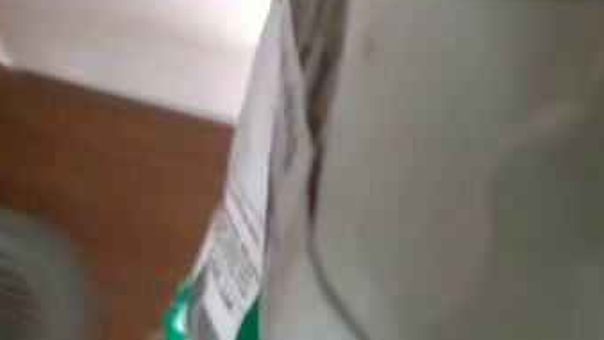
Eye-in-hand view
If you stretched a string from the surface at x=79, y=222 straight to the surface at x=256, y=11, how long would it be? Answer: 30.2 cm
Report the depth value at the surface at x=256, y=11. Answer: 56.8 cm
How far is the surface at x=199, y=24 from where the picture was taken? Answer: 60.4 cm
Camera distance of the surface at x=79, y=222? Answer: 65.0 cm
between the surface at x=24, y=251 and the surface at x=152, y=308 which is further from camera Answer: the surface at x=152, y=308
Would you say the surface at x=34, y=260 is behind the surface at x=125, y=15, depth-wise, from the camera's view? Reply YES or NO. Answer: NO
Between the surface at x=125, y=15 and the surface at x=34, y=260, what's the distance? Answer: 36.5 cm
